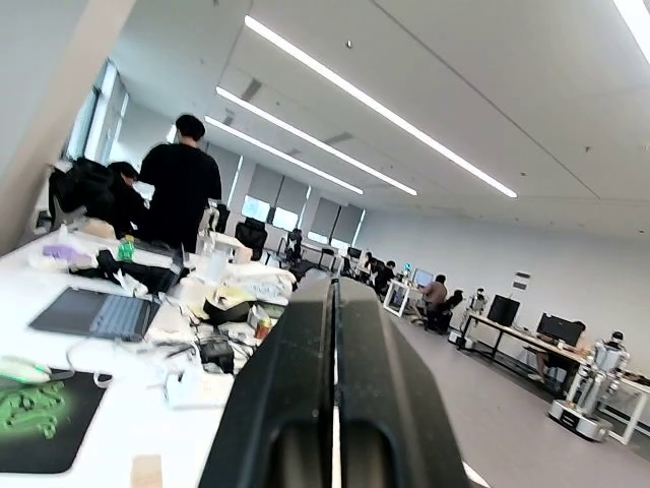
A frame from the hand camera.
does the camera sit more than 0.12 meters from point (x=444, y=460)
Return a boolean. -> False
I'd like the distance from the camera to point (x=31, y=329). Roughly is fine. Tell me briefly. -> Maybe 0.71 meters.
Depth reading at point (x=90, y=354)? Roughly is fine. Tell me briefly. -> That's 0.70 meters.
Distance of point (x=88, y=229) from the lens? Roughly is fine. Tell me briefly. -> 1.63 meters from the camera.
